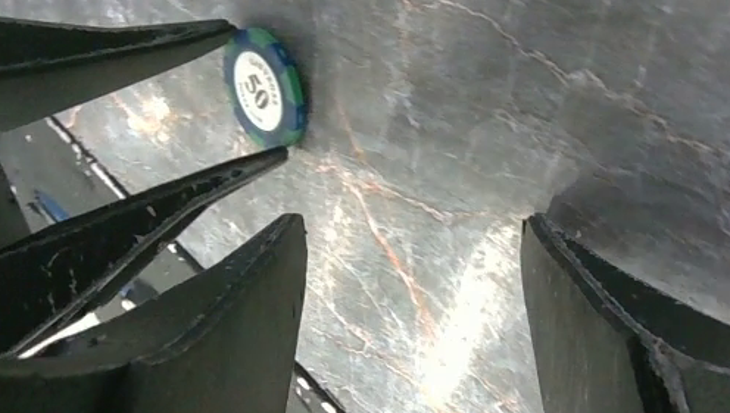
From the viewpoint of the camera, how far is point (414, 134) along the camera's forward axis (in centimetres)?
16.9

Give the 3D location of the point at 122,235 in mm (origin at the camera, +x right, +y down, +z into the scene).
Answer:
(-58, 7, 160)

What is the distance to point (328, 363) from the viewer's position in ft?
0.796

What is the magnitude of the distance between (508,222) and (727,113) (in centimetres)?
6.0

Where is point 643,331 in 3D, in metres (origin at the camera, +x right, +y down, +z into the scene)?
(0.035, 0.016, 0.078)

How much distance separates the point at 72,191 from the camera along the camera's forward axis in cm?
35.8

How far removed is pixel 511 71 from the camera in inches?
5.54

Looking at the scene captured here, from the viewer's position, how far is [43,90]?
0.169 meters

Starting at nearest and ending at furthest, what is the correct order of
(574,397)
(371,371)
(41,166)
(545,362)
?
(574,397)
(545,362)
(371,371)
(41,166)

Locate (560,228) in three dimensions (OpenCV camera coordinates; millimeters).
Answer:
(46, 5, 147)

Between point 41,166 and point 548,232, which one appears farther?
point 41,166

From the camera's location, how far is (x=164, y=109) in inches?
10.24

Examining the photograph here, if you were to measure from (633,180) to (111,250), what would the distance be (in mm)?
121

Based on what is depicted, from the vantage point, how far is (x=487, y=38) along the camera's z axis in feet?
0.464

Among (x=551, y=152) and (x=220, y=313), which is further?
(x=551, y=152)

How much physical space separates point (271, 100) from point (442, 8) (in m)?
0.070

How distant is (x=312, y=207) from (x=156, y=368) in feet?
0.479

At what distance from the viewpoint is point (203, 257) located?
283 millimetres

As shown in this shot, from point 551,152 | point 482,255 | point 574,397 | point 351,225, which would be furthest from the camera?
point 351,225

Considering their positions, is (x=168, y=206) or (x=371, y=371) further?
(x=371, y=371)

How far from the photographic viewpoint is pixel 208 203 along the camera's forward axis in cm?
18.1

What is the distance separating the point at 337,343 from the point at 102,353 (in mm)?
165

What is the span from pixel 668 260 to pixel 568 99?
0.132 ft
